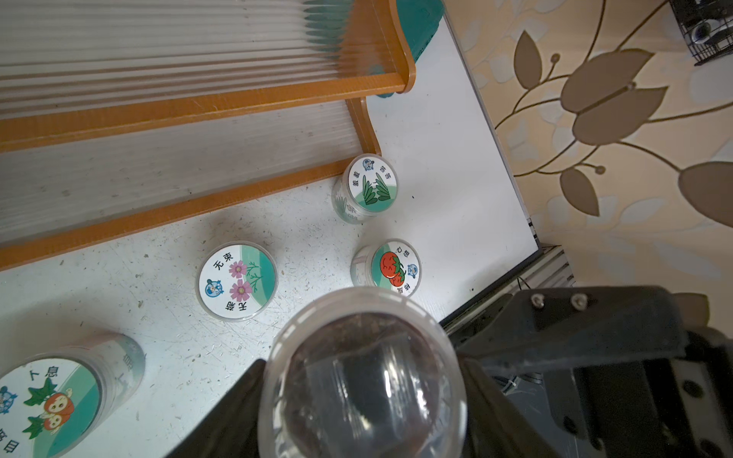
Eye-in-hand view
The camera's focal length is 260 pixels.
Q: how far away is the surface at (253, 187) from the surface at (206, 166)
Use cm. Use a full sentence.
A: The 3D distance between the surface at (206, 166) and the surface at (253, 187) comes to 7.2 cm.
Q: How much distance separates the camera from the surface at (252, 306) (cm)? Use a full sentence.
A: Looking through the camera, the surface at (252, 306) is about 28.3 cm away.
Q: What is the range offset of the surface at (206, 166) behind the surface at (297, 327) (cm)? Use a full sentence.
A: In this image, the surface at (206, 166) is behind the surface at (297, 327) by roughly 27.8 cm.
